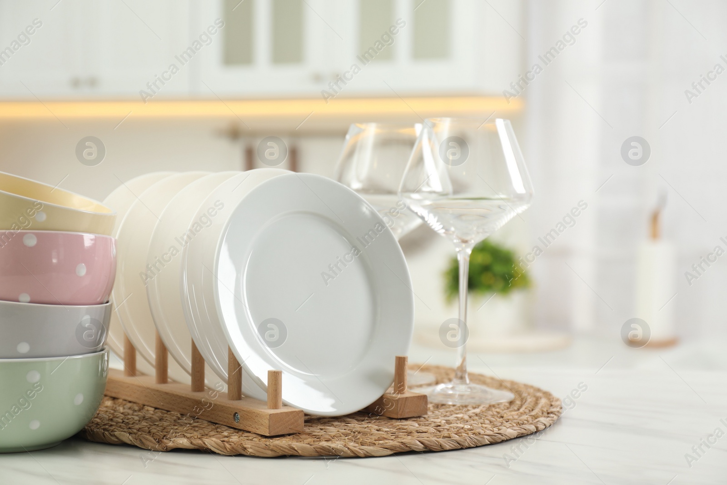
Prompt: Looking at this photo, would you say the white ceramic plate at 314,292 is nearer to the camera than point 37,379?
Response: No.

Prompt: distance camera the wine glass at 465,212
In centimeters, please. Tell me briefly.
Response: It's about 87.0 cm away.

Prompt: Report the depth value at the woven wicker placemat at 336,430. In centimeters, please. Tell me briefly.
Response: It's about 77.8 cm away.

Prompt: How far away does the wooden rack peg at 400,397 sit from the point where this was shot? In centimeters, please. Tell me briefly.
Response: It's roughly 82.0 cm from the lens.

